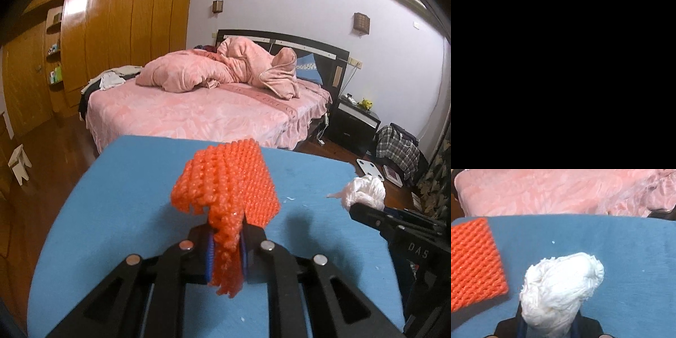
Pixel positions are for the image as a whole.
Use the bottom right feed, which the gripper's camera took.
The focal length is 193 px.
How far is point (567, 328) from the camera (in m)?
0.097
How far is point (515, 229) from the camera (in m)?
0.362
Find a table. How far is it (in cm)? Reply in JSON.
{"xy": [657, 276], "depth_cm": 20.7}
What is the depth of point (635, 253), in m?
0.242
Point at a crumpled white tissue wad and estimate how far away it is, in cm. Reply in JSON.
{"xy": [563, 289], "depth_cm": 9.3}
